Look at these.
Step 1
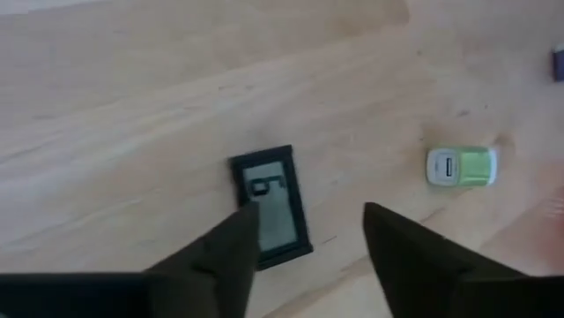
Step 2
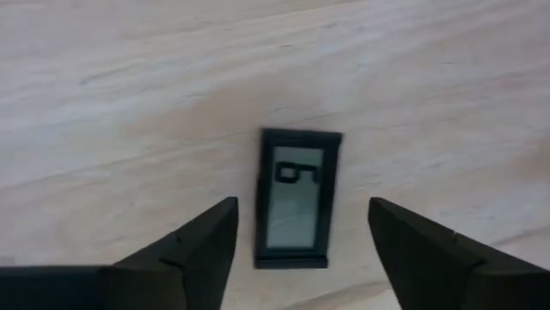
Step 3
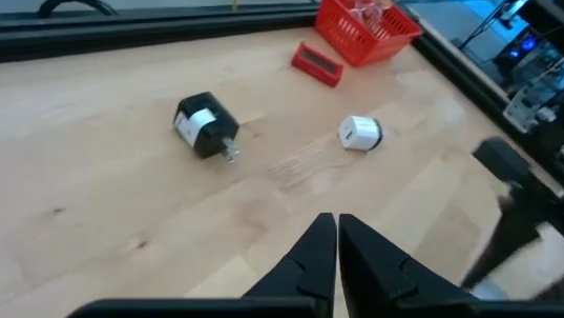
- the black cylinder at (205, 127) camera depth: 249 mm
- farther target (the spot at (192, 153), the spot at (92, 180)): The spot at (192, 153)
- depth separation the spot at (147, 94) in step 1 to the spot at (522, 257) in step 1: 110 mm
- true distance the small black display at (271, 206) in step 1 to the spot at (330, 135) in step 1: 59 mm
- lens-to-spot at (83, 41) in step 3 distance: 284 mm
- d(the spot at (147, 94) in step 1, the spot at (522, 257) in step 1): 318 mm
